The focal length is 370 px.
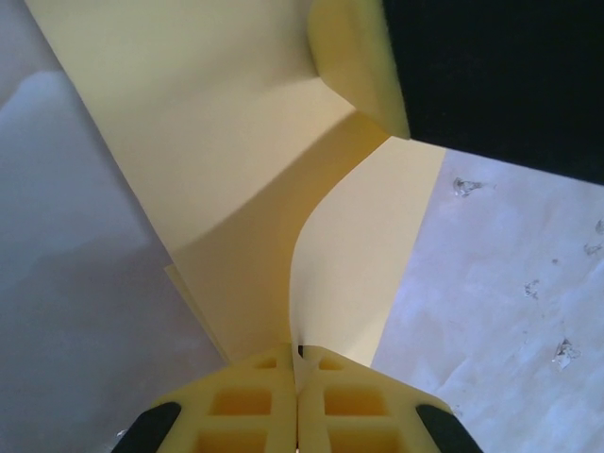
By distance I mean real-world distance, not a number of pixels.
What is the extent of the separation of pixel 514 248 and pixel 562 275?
3.2cm

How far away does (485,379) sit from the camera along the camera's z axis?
5.47 inches

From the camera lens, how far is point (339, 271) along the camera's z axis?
0.347 feet

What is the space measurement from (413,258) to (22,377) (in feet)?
0.348

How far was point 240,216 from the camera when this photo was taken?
0.093 m

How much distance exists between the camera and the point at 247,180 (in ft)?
0.301

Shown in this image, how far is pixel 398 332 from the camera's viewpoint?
119 millimetres

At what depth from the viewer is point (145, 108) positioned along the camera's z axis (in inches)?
3.19

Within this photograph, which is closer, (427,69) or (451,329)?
(427,69)

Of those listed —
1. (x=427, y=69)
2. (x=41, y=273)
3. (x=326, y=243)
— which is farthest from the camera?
(x=326, y=243)

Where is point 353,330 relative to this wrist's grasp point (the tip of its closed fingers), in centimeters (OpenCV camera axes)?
(1.6, -0.4, 1.7)

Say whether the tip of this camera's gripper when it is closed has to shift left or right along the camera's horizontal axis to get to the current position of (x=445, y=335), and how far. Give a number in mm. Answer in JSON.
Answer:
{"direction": "right", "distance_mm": 51}

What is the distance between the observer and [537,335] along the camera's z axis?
0.147 meters

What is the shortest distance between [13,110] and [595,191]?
0.192m

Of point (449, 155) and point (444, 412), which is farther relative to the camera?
point (449, 155)

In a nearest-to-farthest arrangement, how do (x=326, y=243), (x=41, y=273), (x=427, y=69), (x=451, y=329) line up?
(x=427, y=69) < (x=41, y=273) < (x=326, y=243) < (x=451, y=329)

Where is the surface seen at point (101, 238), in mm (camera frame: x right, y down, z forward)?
(-43, 2, 82)

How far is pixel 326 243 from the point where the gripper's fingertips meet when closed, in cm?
3.3

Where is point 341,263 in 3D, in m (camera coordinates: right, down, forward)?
(0.013, 0.010, 0.106)

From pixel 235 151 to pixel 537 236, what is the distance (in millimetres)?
118

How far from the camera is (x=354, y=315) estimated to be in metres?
0.110

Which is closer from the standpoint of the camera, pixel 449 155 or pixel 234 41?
pixel 234 41

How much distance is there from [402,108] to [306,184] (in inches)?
1.54

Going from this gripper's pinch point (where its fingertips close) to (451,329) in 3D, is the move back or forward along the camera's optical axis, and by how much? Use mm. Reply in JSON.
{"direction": "forward", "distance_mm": 34}

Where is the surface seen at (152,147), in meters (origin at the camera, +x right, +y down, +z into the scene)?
(-0.032, -0.018, 0.083)

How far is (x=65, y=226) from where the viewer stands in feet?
0.258
